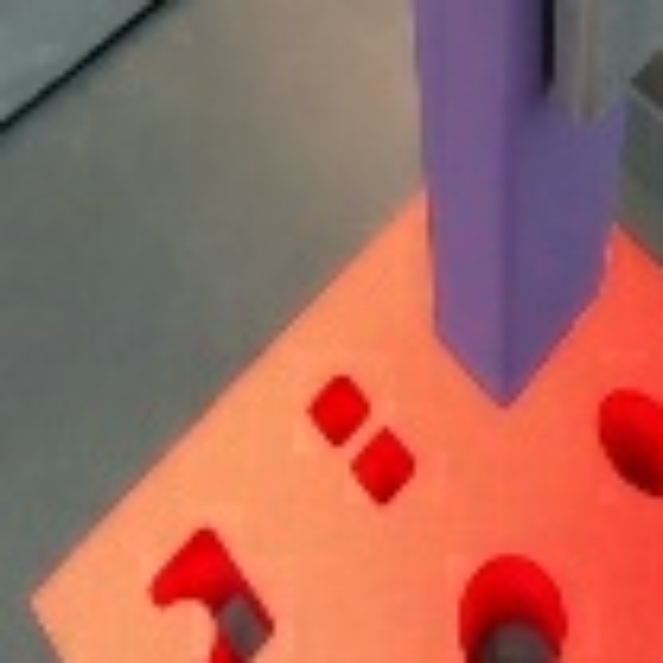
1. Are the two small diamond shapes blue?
No, they're red.
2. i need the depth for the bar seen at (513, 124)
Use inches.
5.6 inches
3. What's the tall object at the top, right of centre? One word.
Block
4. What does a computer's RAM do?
Temporarily holds data in use
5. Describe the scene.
A long purple piece stands over a flat orange-red surface marked with darker red shapes, including a close pair of diamonds and some rounded ones. The surface around it is plain grey. A grey part is partly visible behind the purple piece near the top right.
